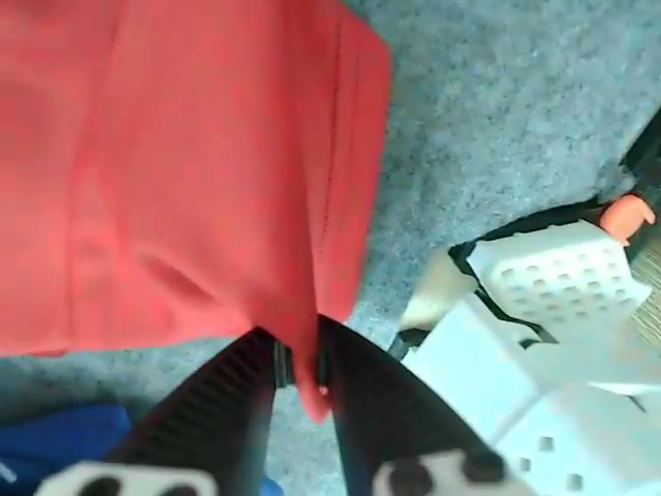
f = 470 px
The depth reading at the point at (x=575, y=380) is fifteen centimetres.
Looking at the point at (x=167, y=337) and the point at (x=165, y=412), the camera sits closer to the point at (x=165, y=412).
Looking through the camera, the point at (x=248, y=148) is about twelve centimetres away.
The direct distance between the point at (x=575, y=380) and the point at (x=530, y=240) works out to five centimetres.
